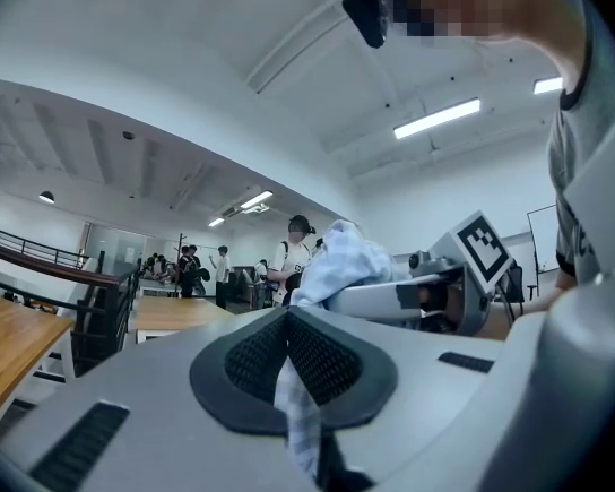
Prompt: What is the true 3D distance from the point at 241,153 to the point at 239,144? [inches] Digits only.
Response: 5.2

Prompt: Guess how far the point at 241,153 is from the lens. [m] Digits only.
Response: 1.755

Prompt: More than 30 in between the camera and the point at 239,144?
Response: Yes

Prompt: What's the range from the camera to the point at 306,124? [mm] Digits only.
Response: 2906

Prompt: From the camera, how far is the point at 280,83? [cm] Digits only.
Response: 186.9

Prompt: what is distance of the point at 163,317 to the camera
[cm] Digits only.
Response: 110.6

